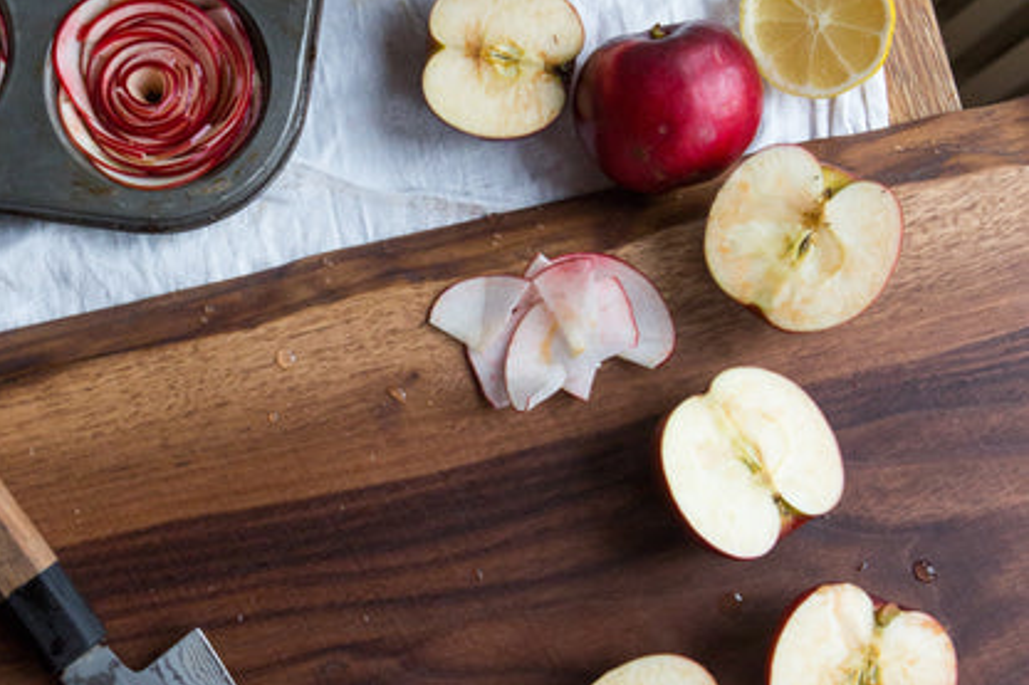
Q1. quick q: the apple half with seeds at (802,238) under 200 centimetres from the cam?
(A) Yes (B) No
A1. (A)

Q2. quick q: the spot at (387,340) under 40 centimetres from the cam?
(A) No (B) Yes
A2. (A)

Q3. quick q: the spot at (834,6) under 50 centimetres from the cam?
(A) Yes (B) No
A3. (B)

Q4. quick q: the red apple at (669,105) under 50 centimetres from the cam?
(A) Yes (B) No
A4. (B)

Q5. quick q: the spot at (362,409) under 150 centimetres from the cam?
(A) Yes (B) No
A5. (A)

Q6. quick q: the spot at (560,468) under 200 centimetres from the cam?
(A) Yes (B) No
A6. (A)

